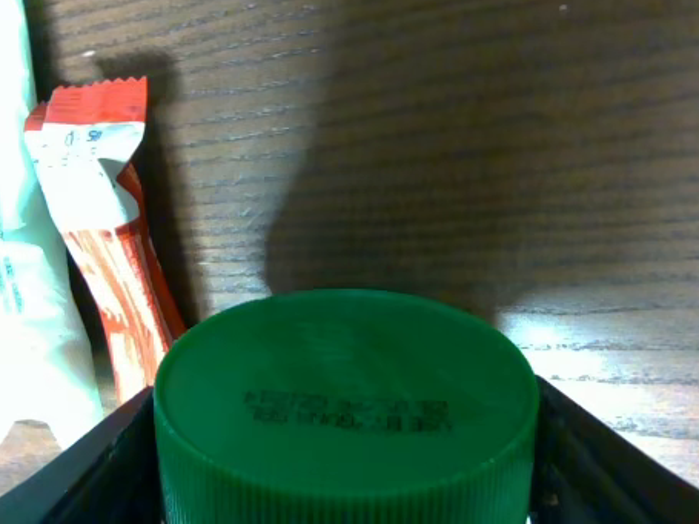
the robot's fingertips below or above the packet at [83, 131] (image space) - below
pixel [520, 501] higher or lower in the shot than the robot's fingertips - lower
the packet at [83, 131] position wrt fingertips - left by 2.1 in, up by 1.9 in and forward by 1.4 in
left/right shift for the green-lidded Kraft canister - right by 0.1 in
